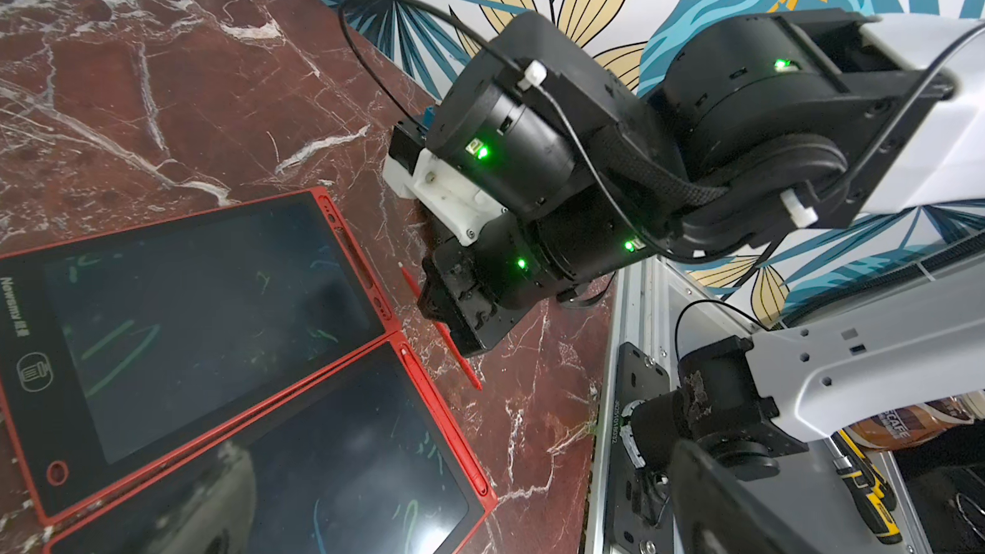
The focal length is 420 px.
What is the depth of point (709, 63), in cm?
17.6
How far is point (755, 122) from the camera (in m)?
0.146
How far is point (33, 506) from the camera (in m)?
0.204
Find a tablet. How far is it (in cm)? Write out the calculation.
Location: (151, 330)
Edge pixels: (120, 231), (224, 430)
Size in pixels = √((224 − 120)² + (430 − 231)²) = 225 px
Actual size ≈ 14.4 cm
Depth = focal length × actual size / size in pixels = 420 × 14.4 / 225 = 26.9 cm
